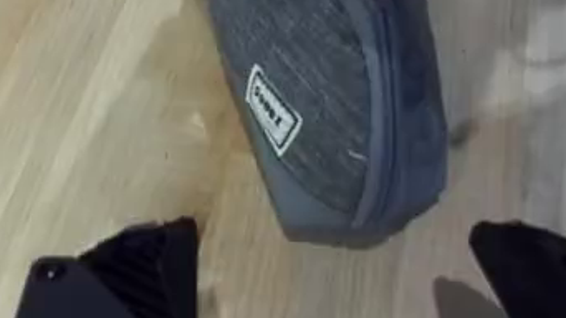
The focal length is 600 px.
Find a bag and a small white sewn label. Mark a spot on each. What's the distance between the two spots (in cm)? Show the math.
Bag: at (311, 67), depth ≈ 22.8 cm
Small white sewn label: at (272, 108), depth ≈ 24.4 cm
Gap across the image ≈ 1.9 cm
Depth gap = 24.4 - 22.8 = 1.6 cm
Total distance = sqrt(gap across the image^2 + depth gap^2) = sqrt(1.9^2 + 1.6^2) = 2.5 cm
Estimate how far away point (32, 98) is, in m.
0.347
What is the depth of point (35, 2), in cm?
38.3
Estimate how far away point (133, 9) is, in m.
0.368
